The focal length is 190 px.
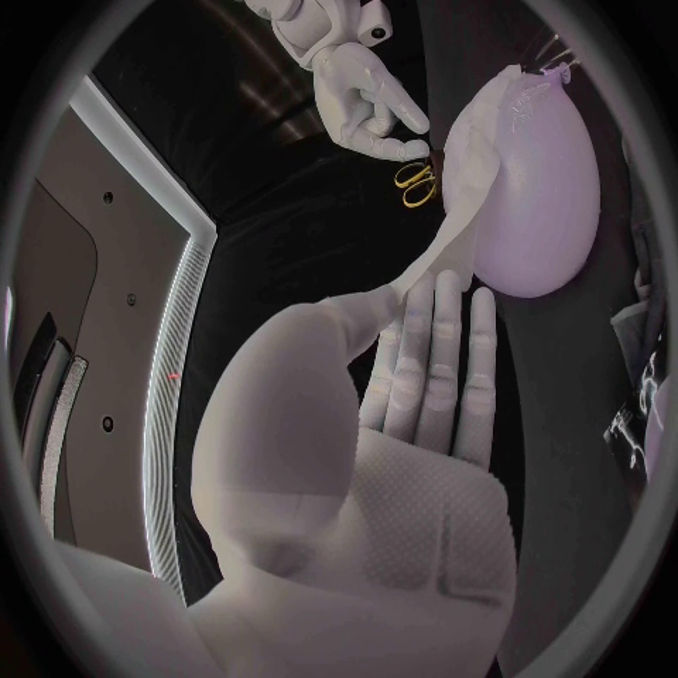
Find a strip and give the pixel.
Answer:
(451, 240)

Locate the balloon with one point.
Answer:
[543,184]

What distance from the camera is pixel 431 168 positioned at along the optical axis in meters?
0.33

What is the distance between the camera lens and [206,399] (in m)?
0.98
